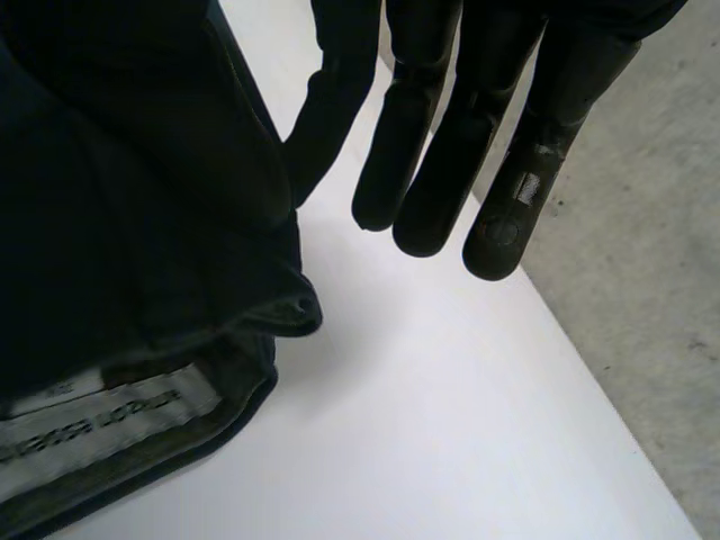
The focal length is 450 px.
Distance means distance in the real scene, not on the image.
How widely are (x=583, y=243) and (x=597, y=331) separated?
0.102 meters

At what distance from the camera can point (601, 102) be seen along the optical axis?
0.477 metres

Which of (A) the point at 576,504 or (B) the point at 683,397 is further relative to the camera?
(B) the point at 683,397

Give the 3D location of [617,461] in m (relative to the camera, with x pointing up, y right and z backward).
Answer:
(-0.183, 0.245, -0.411)

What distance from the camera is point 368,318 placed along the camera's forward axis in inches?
9.38

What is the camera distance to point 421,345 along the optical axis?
0.848ft

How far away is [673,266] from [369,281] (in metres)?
0.380

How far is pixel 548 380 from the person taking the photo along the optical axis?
15.21 inches

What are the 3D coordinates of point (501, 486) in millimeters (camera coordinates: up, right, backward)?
(-119, 78, -237)

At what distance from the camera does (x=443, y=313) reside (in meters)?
0.305

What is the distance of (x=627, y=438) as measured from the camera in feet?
1.554

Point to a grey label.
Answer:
[91,422]

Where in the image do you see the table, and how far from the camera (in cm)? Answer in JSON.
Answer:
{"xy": [428, 428], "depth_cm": 21.8}

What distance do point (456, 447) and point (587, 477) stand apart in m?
0.178

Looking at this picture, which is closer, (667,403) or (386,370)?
(386,370)

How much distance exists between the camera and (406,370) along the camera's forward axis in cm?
23.4

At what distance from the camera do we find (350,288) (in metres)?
0.246

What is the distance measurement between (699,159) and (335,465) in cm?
47.8

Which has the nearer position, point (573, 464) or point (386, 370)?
point (386, 370)
